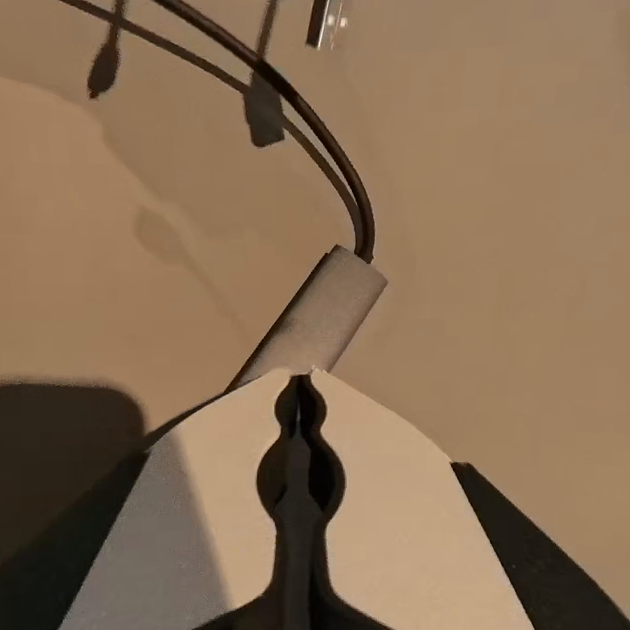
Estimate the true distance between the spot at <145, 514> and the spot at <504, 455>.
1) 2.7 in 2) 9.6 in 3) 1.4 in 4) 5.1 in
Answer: 4
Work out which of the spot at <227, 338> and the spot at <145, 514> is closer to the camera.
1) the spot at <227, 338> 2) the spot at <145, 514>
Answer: 2
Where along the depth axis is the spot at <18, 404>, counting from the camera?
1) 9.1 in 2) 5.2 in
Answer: 2
